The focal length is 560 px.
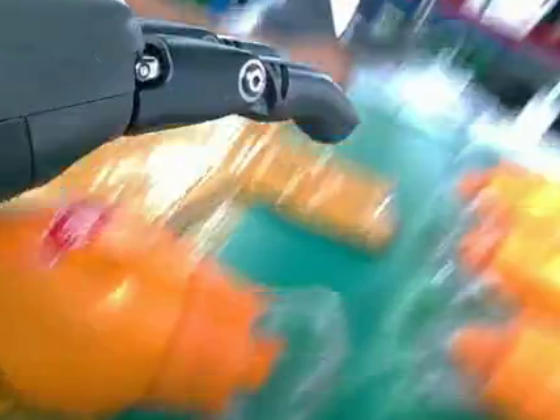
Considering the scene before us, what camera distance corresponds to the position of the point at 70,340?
6.19 inches

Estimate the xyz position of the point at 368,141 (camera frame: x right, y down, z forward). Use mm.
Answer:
(88, -69, 601)

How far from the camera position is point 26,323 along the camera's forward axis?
15.9cm

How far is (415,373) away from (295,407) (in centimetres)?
8.3

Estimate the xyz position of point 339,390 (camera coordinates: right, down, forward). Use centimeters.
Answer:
(2.7, 8.3, 25.7)

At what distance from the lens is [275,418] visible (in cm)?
22.5

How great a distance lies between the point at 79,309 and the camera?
159mm

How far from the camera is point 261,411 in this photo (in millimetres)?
226

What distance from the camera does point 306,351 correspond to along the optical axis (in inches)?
10.62

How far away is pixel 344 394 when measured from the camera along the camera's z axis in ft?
0.840

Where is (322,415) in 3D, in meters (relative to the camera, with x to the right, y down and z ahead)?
(0.018, 0.088, 0.239)

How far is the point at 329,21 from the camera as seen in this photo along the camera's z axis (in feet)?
2.813

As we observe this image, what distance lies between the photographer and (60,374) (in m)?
0.157
